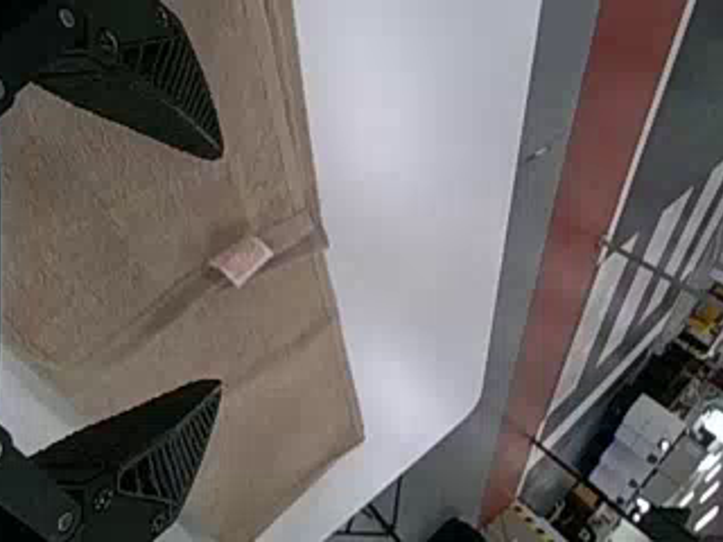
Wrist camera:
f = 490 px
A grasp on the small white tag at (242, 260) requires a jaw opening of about 1.2 inches.
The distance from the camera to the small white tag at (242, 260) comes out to 11.6 inches.
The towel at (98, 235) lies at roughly 9.4 inches from the camera.
